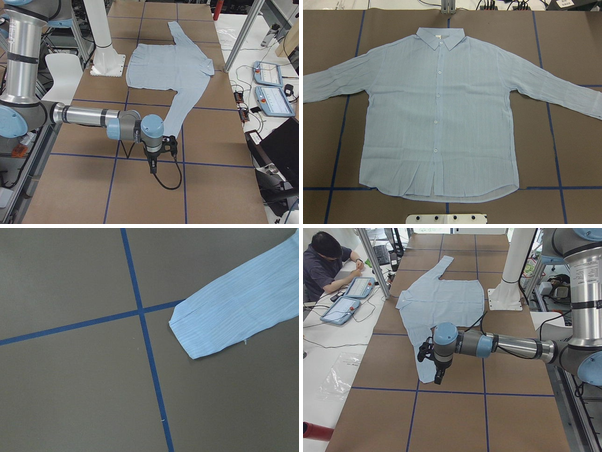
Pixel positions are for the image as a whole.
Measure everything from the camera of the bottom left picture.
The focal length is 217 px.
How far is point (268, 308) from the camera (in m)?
0.398
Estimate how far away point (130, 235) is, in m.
0.420
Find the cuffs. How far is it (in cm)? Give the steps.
Position in the image: (201, 331)
Opposite edges: (230, 271), (266, 329)
Apparent span = √((266 − 230)² + (329 − 271)²) = 68 px
True span ≈ 12.5 cm
Distance = focal length × true span / apparent span = 217 × 12.5 / 68 = 39.9 cm
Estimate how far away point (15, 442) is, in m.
0.401
